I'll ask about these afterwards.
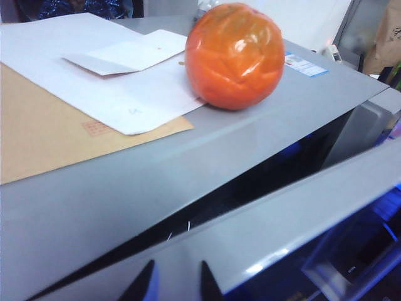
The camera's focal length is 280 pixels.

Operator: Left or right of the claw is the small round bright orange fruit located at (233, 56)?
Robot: right
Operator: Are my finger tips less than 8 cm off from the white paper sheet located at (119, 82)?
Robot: no
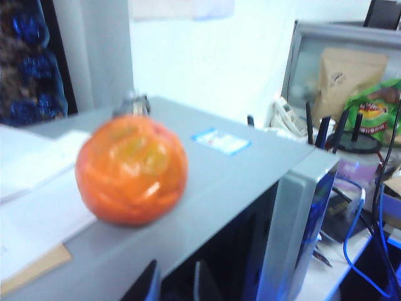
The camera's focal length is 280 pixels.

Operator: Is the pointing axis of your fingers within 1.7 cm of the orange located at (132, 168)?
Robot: no
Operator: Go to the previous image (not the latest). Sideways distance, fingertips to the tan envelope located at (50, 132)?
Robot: 8.4 cm to the left
